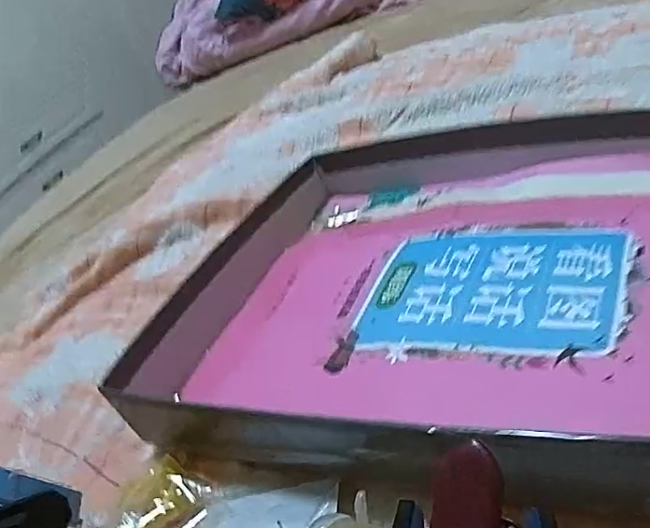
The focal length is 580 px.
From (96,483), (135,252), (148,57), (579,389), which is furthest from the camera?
(148,57)

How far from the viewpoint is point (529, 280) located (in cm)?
24.3

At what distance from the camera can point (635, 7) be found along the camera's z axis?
62.5 cm

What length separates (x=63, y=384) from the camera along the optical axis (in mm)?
387

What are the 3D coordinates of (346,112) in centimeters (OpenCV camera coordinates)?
(1.7, -16.5, 61.2)

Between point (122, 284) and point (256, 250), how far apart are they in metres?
0.191

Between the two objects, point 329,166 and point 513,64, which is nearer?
point 329,166

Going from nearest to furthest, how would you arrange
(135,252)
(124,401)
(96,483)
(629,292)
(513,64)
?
(629,292), (124,401), (96,483), (135,252), (513,64)

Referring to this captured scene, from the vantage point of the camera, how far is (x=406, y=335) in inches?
9.78

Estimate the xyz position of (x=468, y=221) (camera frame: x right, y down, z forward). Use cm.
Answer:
(7.8, -2.4, 31.0)

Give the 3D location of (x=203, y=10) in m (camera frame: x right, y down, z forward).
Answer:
(-0.417, -0.795, 1.654)

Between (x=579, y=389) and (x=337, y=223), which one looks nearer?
(x=579, y=389)

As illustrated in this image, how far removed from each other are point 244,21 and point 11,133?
4.004 ft

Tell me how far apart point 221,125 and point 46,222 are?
1.351ft

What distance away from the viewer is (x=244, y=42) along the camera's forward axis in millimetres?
1594

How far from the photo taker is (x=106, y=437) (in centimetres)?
30.6

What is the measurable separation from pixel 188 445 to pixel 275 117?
1.835 ft

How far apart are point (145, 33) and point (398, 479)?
293.0 centimetres

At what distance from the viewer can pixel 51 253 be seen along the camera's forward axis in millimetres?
785

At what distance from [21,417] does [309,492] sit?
29.7cm

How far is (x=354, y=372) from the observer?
0.805 feet

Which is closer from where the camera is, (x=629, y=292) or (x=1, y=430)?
(x=629, y=292)

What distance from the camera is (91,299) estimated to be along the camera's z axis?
0.509 metres
